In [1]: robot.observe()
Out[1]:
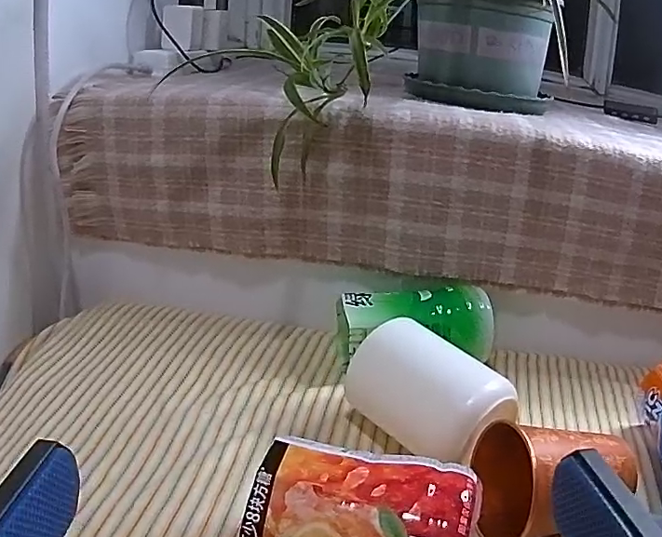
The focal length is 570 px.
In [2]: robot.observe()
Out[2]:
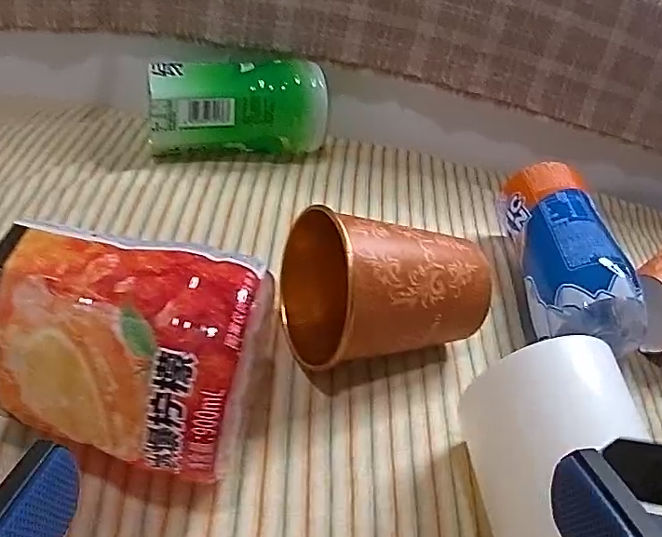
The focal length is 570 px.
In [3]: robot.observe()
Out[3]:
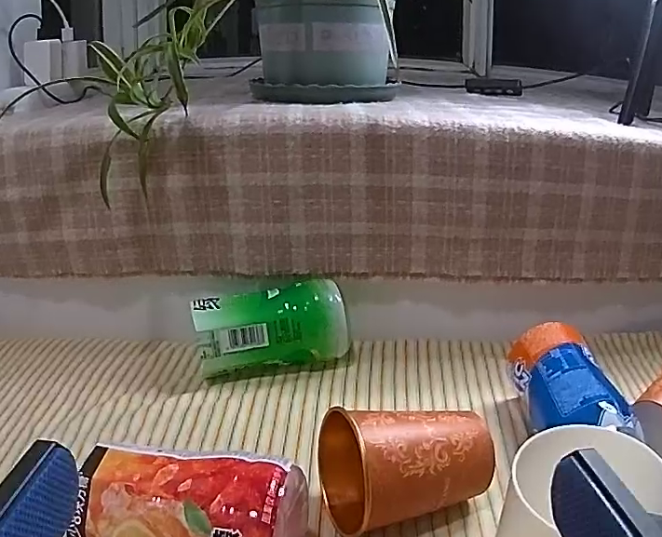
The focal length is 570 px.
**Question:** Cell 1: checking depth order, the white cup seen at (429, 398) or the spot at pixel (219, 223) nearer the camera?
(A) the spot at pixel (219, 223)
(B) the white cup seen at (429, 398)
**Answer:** B

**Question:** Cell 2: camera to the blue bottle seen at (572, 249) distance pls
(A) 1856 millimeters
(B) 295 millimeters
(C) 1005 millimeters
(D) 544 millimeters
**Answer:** B

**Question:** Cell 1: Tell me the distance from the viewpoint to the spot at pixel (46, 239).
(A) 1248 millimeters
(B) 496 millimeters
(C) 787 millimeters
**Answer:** B

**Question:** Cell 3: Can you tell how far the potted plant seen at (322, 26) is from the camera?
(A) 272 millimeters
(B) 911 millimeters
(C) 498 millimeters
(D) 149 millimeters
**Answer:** C

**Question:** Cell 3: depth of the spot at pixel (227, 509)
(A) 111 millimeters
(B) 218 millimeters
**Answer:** B

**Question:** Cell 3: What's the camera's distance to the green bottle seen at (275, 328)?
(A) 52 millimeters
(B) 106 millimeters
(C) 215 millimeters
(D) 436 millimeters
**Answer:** D

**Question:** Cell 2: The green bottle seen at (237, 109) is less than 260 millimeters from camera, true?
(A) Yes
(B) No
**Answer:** B

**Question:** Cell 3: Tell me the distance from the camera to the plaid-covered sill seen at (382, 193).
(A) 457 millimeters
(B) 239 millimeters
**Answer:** A

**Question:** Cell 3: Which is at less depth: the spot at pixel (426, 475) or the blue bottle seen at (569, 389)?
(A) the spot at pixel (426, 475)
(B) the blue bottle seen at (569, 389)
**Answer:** A

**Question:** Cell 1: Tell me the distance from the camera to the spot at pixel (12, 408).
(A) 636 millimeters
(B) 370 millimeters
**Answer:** B

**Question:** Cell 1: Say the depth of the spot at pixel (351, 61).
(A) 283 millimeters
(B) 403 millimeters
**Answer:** B

